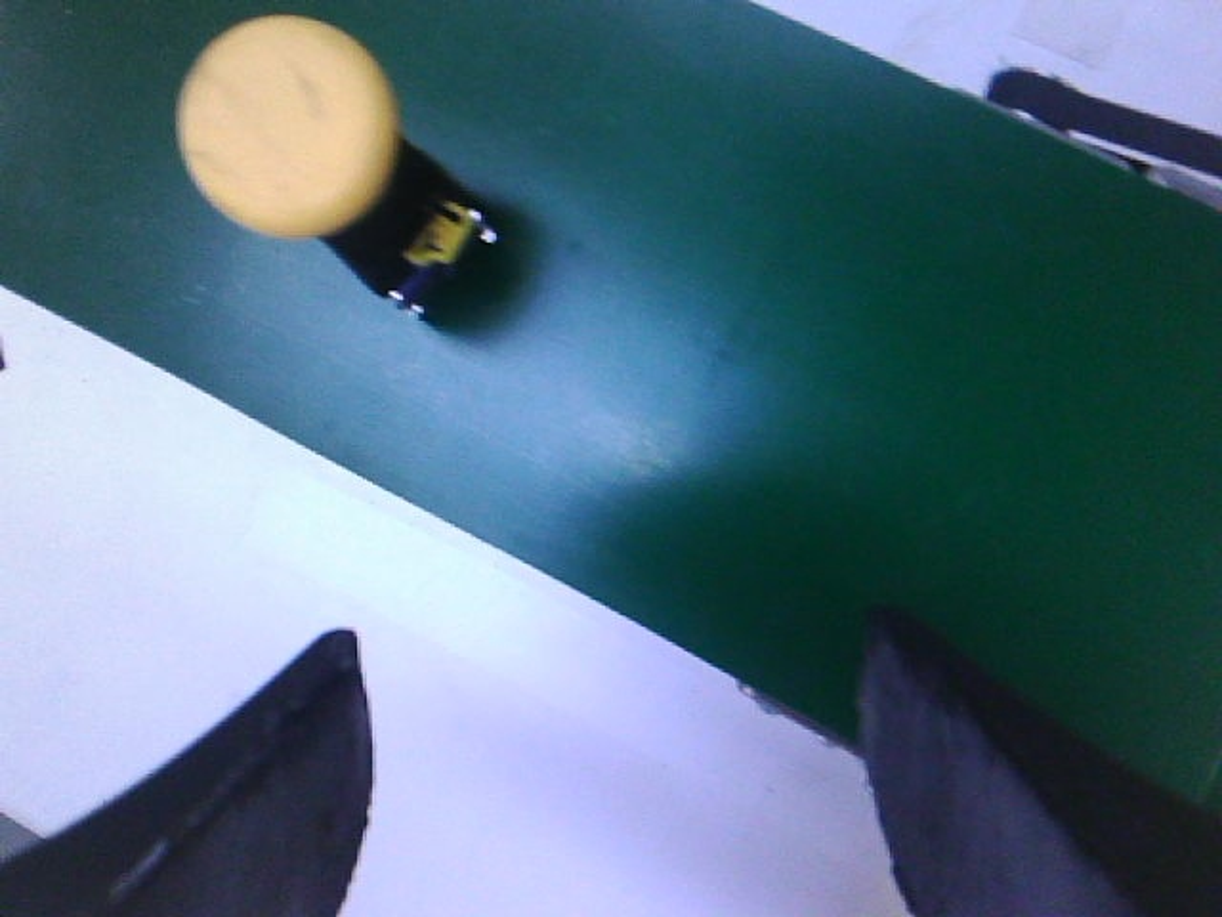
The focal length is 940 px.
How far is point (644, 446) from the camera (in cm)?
22.8
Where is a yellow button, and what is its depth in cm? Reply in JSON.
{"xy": [287, 106], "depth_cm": 10.6}
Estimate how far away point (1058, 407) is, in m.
0.222
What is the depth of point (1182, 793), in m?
0.216
